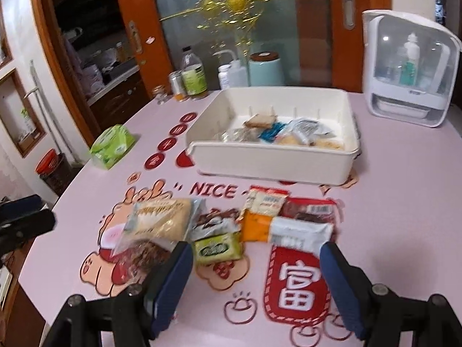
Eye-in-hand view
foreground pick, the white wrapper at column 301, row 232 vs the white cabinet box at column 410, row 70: white wrapper
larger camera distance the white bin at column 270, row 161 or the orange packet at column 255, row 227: white bin
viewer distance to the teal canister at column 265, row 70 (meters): 0.589
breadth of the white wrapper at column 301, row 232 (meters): 0.041
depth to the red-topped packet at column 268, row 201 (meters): 0.364
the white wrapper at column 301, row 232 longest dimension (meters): 0.084
